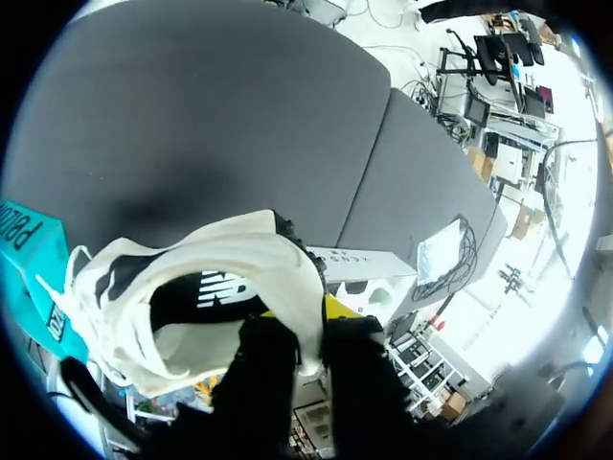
**Question:** Is the white shoebox at (369, 273) more than 700 mm from where the picture was taken?
**Answer:** nope

**Question:** Does point (353, 320) or point (222, 230) sit farther from the camera?
**Answer:** point (222, 230)

**Question:** Say which is more distant from the camera: point (255, 169) or point (393, 263).
**Answer:** point (393, 263)

**Question:** how far the white shoebox at (369, 273) from point (219, 103)
A rough figure will do.
**Answer:** about 361 mm

**Question:** what depth is point (348, 148) at
A rough figure will do.
**Answer:** about 325 mm

**Question:** What's the range from the camera to point (219, 103)? A rough figure will do.
**Answer:** about 218 mm

